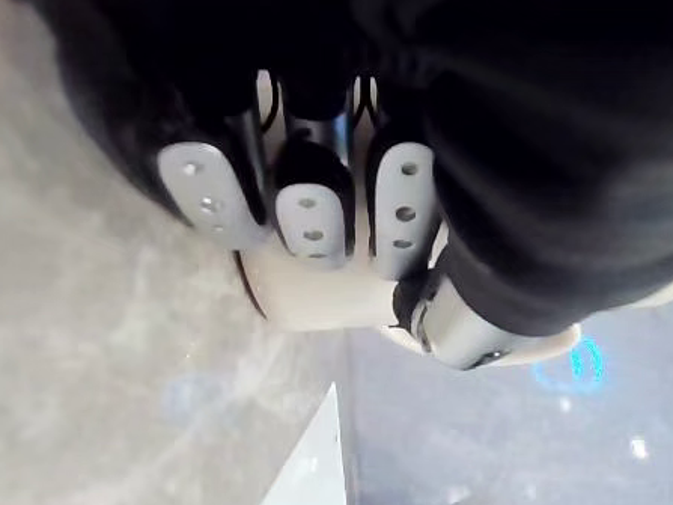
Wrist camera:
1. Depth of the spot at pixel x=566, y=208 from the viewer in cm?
6.7
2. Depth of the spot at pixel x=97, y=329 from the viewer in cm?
8.5
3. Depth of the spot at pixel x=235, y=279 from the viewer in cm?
14.3
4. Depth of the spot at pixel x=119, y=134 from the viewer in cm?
9.0
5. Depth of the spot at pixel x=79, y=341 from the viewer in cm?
8.0
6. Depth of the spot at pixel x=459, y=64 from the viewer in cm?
6.3
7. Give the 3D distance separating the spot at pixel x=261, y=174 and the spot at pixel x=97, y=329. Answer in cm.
4.2
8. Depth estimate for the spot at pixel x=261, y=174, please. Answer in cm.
9.9
